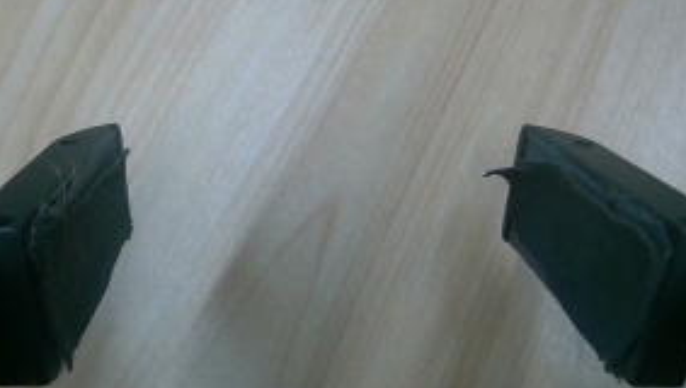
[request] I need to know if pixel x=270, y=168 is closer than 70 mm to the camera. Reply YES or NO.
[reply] NO
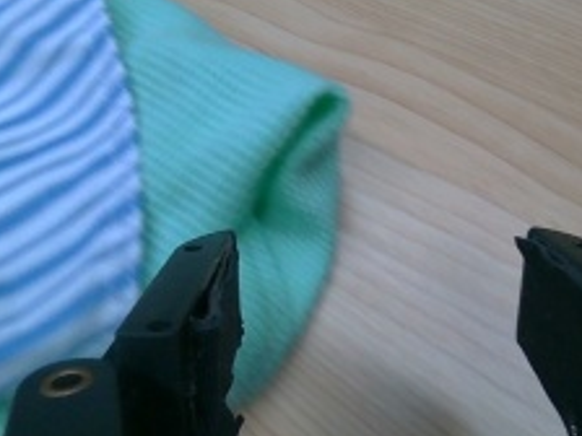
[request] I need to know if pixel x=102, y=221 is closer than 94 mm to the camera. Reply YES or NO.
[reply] NO
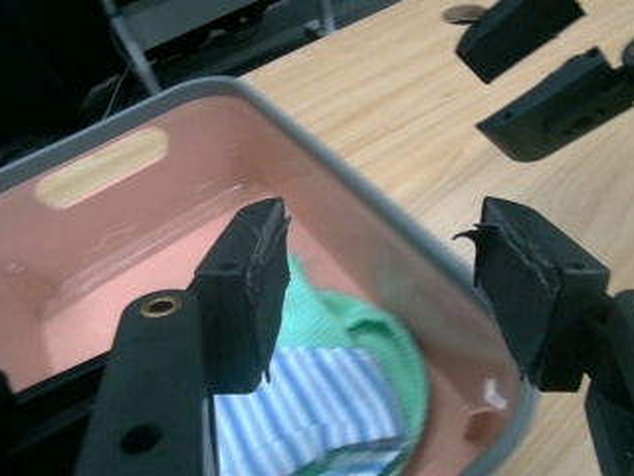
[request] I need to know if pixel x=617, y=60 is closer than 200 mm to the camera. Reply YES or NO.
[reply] NO
